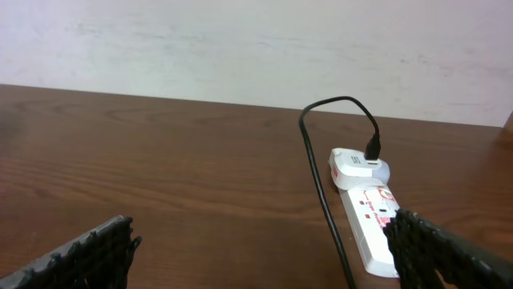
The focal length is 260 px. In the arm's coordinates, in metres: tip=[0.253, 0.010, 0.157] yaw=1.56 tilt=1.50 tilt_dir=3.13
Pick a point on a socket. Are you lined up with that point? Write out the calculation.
Socket: pixel (370, 221)
Where the gripper would land if lowered vertically: below the picture
Gap right in the picture ≈ 0.139 m
Gap up in the picture ≈ 0.152 m
Picture right, in the arm's axes = (cos(yaw), sin(yaw)) = (cos(1.56), sin(1.56)) = (0.011, 1.000)
Picture up, in the arm's axes = (-sin(yaw), cos(yaw)) = (-1.000, 0.011)
Move = gap right × picture right + gap up × picture up = 0.139 × (0.011, 1.000) + 0.152 × (-1.000, 0.011) = (-0.150, 0.141) m
Target = tip + move = (0.253, 0.010) + (-0.150, 0.141) = (0.103, 0.151) m
Distance to move = √((-0.150)² + 0.141²) = 0.206 m
Lined up (within 0.02 m)? 0.206 ≥ 0.02, so no
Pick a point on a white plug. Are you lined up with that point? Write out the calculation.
White plug: pixel (357, 167)
Where the gripper would land if lowered vertically: below the picture
Gap right in the picture ≈ 0.137 m
Gap up in the picture ≈ 0.210 m
Picture right, in the arm's axes = (cos(yaw), sin(yaw)) = (cos(1.56), sin(1.56)) = (0.011, 1.000)
Picture up, in the arm's axes = (-sin(yaw), cos(yaw)) = (-1.000, 0.011)
Move = gap right × picture right + gap up × picture up = 0.137 × (0.011, 1.000) + 0.210 × (-1.000, 0.011) = (-0.208, 0.139) m
Target = tip + move = (0.253, 0.010) + (-0.208, 0.139) = (0.045, 0.149) m
Distance to move = √((-0.208)² + 0.139²) = 0.250 m
Lined up (within 0.02 m)? 0.250 ≥ 0.02, so no
